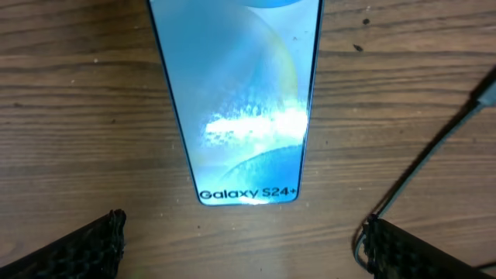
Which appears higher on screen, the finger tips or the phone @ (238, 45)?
the phone @ (238, 45)
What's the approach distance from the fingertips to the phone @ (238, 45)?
2.1 inches
